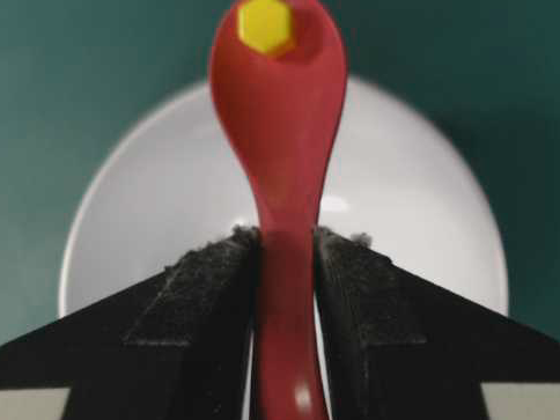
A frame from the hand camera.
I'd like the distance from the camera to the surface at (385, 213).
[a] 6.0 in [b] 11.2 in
b
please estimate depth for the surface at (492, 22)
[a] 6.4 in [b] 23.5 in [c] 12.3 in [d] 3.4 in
c
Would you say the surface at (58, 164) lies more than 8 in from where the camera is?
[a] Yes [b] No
a
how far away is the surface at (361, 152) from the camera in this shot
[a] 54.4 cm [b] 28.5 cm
b
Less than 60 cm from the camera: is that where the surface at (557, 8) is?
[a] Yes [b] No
a
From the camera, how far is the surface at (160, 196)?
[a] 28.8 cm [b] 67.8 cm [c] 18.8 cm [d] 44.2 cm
a
